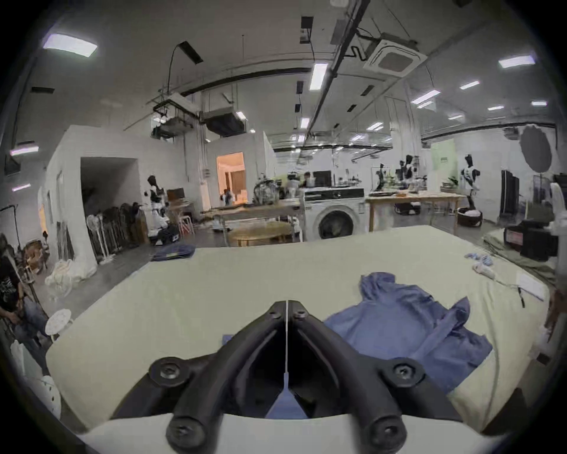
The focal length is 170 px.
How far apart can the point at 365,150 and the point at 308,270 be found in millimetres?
8530

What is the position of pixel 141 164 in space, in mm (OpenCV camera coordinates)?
(-4034, -1776, 3431)

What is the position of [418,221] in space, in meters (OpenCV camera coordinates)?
(3.010, -0.132, 2.977)

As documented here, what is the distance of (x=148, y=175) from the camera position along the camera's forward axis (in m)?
3.733

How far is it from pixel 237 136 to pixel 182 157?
225.8cm

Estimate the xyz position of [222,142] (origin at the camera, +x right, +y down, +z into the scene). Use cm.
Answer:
(-240.9, -330.0, 577.0)

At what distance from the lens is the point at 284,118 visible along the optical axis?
7671mm

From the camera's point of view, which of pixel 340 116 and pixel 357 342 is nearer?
pixel 357 342

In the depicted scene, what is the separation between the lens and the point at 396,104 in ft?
14.548

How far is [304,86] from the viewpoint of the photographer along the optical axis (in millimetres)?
5532

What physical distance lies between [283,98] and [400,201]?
7.921 m

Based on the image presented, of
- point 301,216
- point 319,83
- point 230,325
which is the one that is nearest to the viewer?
point 230,325

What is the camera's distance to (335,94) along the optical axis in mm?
6166

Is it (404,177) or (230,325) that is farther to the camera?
(404,177)

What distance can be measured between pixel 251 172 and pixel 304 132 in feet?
12.876

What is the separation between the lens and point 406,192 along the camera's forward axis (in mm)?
1689

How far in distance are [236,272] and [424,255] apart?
2.942 ft

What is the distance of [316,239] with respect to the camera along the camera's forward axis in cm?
156.6

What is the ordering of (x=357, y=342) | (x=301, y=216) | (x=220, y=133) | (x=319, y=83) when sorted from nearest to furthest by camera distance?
(x=357, y=342), (x=301, y=216), (x=319, y=83), (x=220, y=133)

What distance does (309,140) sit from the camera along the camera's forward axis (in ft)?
25.749

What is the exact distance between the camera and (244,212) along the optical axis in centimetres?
152.6

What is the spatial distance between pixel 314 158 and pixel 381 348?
8343 millimetres

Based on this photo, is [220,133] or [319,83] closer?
[319,83]
